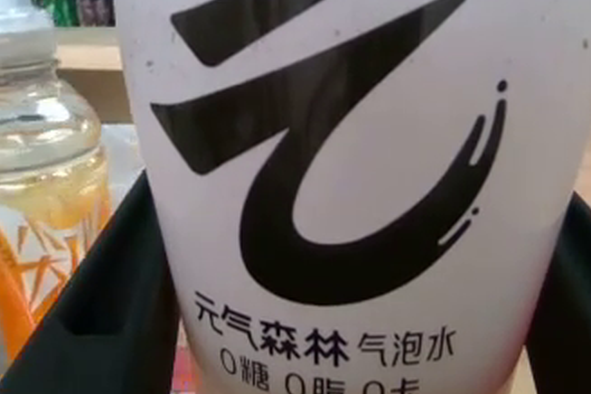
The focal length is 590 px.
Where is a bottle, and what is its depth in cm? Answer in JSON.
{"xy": [378, 125], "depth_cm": 6.3}
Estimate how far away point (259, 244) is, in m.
0.07
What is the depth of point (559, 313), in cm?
8.8
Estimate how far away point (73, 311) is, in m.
0.08
